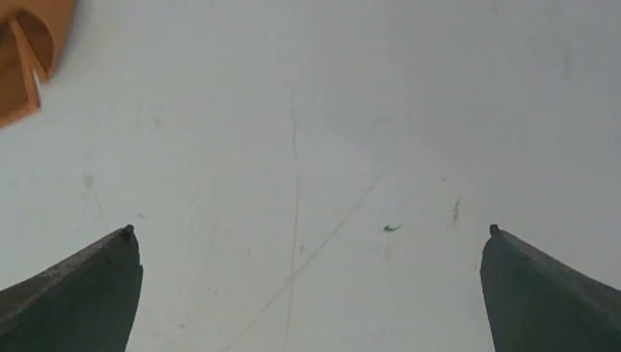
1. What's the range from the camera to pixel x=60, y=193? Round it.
18in
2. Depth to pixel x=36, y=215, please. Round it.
18in
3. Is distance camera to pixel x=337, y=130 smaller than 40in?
yes
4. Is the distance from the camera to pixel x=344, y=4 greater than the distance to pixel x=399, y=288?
yes
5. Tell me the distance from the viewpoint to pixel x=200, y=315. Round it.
17in
